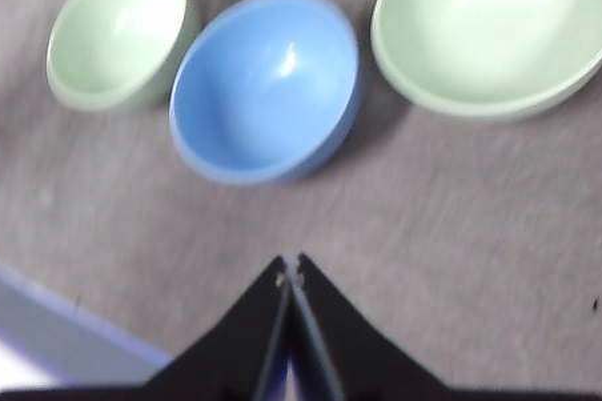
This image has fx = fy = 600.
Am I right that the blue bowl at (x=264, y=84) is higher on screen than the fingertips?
Yes.

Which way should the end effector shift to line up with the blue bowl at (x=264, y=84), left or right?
From what I can see, left.

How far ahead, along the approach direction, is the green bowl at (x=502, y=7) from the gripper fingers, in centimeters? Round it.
Around 28 centimeters to go.

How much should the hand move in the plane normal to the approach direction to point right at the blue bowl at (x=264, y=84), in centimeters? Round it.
Shift 2 centimeters left and 4 centimeters down.

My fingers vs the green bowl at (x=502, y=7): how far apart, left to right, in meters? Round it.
Estimate: 0.14 meters right.

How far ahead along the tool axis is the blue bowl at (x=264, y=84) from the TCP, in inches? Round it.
13 inches along the approach axis.

